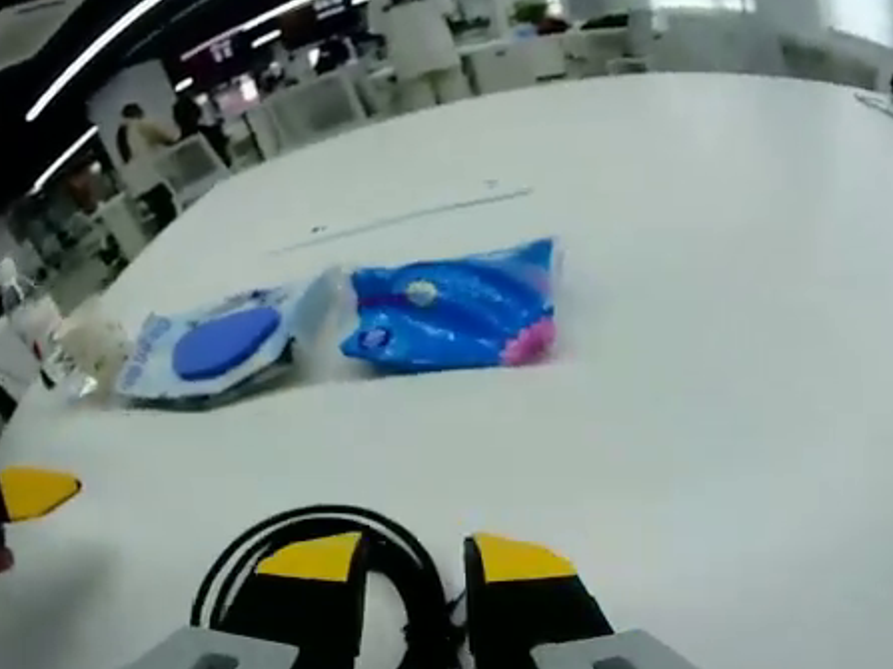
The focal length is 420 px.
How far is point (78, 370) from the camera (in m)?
0.360
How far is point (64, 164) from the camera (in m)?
3.560
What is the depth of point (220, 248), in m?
0.554
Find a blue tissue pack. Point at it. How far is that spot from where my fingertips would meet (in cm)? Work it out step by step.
Where the fingertips would meet: at (441, 509), depth ≈ 12.8 cm
Blue tissue pack: at (476, 308), depth ≈ 24.8 cm
Forward = object depth − fingertip depth = 24.8 − 12.8 = 12.0 cm
Right of the fingertips ≈ 3.0 cm
Down from the fingertips ≈ -7.2 cm
Total distance = √(forward² + right² + down²) = √(12.0² + 3.0² + (-7.2)²) = 14.3 cm
